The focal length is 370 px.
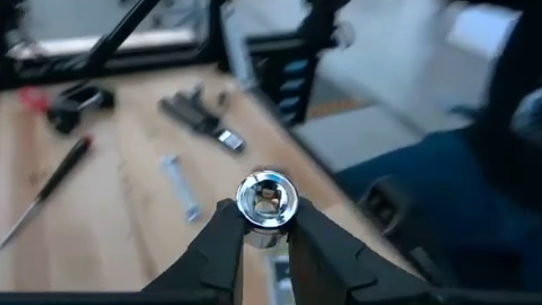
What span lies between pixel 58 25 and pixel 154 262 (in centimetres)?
298.9

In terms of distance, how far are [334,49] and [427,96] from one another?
6.257 feet

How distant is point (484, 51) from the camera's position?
10.476 feet

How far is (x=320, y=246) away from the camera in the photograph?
0.076m

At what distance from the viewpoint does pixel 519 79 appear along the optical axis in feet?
2.002

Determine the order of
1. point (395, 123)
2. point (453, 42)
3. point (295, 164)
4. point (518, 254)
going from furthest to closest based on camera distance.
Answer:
point (453, 42) > point (395, 123) > point (518, 254) > point (295, 164)

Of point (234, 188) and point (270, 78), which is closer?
point (234, 188)

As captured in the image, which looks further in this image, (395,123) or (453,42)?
(453,42)

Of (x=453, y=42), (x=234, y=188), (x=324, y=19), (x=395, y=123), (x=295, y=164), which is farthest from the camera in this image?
(x=453, y=42)

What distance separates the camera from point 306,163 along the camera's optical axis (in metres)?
0.485

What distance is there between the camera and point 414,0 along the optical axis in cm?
433.8

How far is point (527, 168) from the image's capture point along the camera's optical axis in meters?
0.639

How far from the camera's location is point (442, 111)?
234.7cm

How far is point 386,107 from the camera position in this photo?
7.499 feet

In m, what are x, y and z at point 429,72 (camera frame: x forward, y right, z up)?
(2.813, 1.162, 0.588)

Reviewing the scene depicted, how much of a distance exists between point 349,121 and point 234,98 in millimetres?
1592

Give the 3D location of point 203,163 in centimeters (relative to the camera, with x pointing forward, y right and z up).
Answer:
(45.6, -8.5, -1.4)

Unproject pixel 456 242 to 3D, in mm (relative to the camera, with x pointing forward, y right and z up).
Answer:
(643, 311, -151)

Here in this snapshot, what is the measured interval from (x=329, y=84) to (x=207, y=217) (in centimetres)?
215.2

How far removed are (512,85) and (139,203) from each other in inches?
23.86

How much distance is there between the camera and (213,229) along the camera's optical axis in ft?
0.269

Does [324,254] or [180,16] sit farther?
[180,16]

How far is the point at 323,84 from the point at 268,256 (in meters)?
2.170
